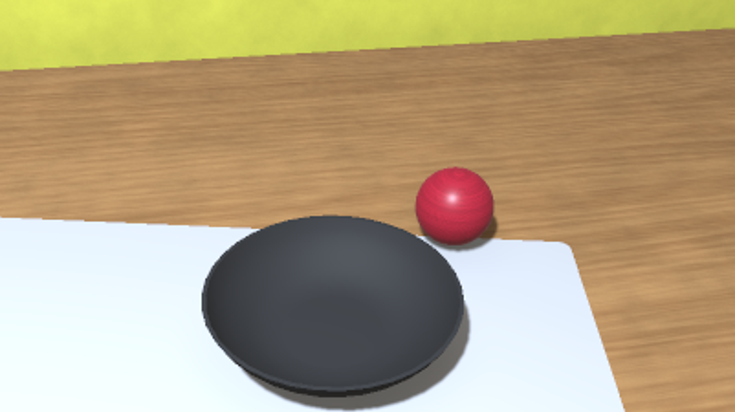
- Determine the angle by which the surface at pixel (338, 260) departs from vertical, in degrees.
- Approx. 53°
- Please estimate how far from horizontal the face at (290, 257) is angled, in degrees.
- Approx. 43°
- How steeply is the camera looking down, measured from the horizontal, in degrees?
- Approx. 35°
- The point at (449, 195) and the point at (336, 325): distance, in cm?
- Approx. 14.3 centimeters
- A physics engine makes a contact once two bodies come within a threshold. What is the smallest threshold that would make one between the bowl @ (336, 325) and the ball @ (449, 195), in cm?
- Approx. 3.3 centimeters
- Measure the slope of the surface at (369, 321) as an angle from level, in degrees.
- Approx. 0°
